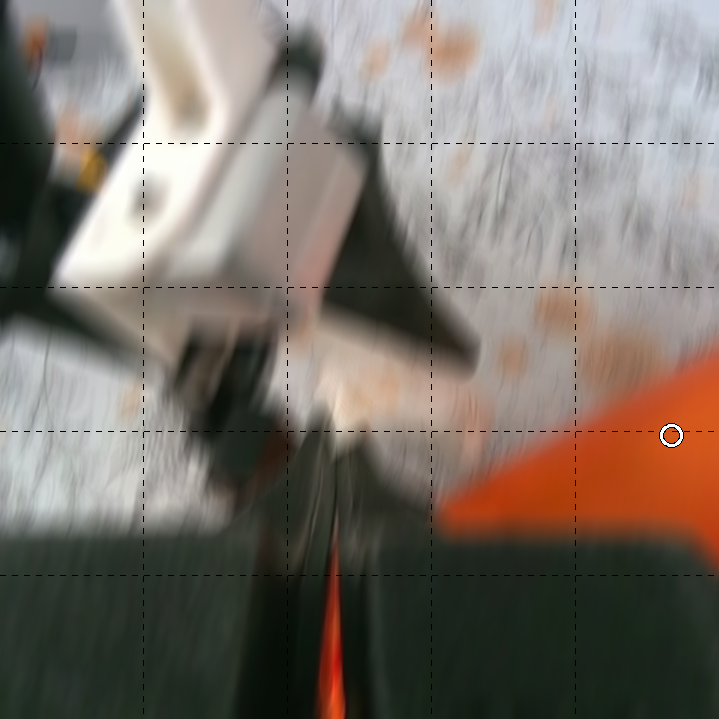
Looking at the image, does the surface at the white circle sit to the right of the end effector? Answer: yep
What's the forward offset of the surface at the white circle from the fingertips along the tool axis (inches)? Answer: 0.5 in
